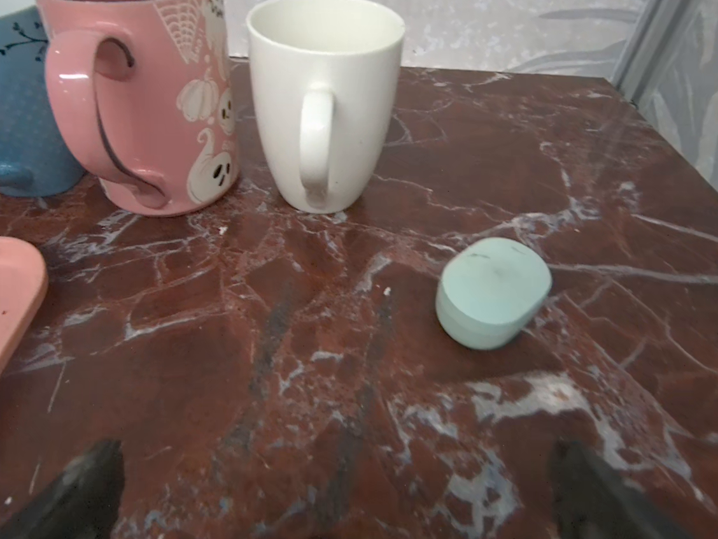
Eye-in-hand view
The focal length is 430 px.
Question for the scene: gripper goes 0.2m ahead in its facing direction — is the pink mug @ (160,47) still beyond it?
No.
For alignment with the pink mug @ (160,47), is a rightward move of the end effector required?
No.
